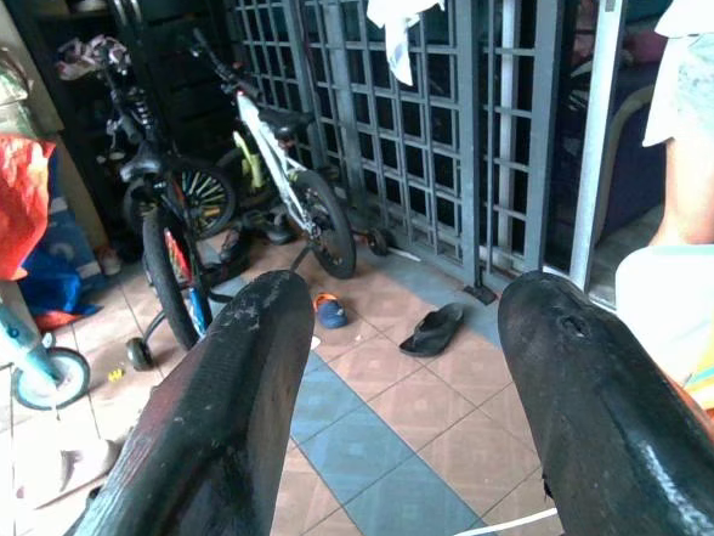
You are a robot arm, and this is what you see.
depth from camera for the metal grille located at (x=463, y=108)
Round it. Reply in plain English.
Somewhere near 4 feet.
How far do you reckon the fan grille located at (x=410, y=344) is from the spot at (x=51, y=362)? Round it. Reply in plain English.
I can't answer that: there isn't a fan grille in the photo.
